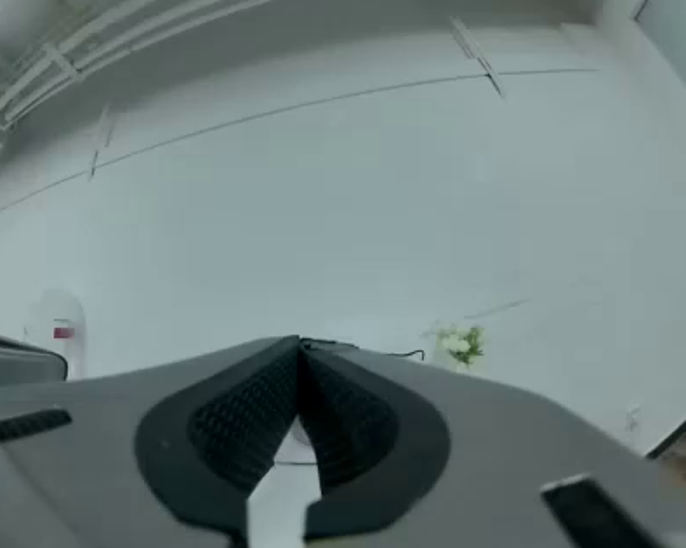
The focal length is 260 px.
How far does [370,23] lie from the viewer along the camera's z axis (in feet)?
4.335

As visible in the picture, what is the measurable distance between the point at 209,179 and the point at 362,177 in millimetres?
837

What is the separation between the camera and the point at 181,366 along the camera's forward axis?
0.257ft

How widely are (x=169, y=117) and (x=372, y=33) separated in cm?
156.6

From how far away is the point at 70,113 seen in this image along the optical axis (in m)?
1.523

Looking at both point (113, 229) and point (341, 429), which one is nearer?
point (341, 429)

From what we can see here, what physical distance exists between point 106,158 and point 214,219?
4.122ft

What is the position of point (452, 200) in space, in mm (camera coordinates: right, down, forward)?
(497, -310, 1126)

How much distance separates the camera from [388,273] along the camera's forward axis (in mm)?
1110

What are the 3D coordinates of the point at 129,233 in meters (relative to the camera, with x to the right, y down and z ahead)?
(-1.280, -0.184, 1.264)

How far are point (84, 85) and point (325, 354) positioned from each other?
3801 millimetres

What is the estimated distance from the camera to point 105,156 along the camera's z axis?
1.371 metres

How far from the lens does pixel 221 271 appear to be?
1.180 metres

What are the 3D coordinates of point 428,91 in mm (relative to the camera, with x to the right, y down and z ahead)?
(511, -972, 1210)

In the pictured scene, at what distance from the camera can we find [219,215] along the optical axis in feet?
3.995

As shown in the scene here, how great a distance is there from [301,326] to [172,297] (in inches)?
27.07

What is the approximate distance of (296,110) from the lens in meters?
1.261

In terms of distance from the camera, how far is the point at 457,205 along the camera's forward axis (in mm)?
1121

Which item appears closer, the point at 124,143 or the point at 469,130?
the point at 469,130

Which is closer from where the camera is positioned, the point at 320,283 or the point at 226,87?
the point at 320,283

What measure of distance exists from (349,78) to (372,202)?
2.667 ft
